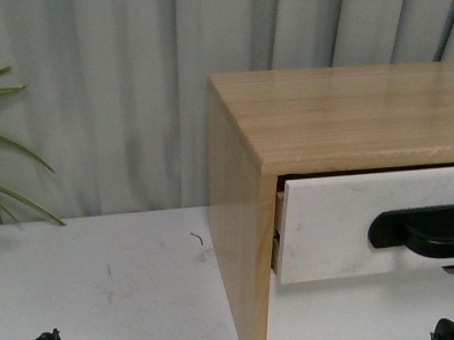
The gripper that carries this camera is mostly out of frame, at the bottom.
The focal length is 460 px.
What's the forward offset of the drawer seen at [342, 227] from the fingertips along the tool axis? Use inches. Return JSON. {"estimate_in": 7.5}
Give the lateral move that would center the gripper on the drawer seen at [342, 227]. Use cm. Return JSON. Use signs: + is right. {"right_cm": 9.3}
